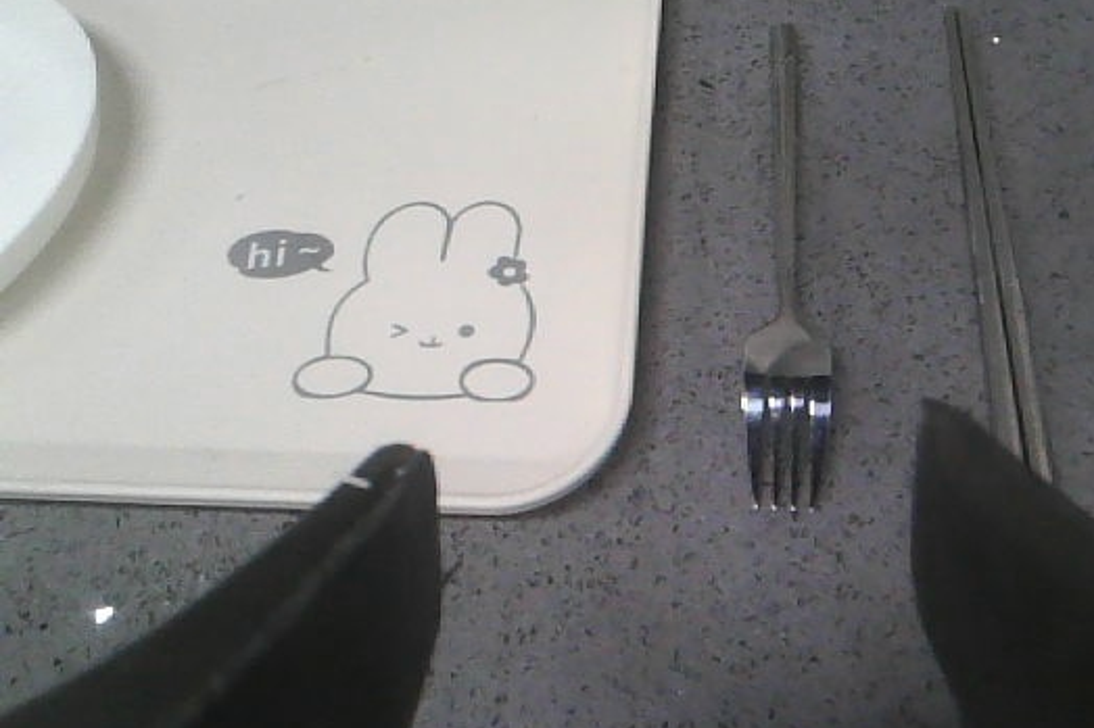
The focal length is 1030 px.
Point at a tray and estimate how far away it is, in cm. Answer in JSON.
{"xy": [349, 234], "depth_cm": 32.0}
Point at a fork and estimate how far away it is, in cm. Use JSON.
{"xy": [786, 357], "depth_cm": 29.0}
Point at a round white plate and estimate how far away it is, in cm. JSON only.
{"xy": [49, 71], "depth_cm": 36.2}
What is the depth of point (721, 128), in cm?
34.3
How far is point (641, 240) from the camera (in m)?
0.307
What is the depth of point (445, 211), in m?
0.324
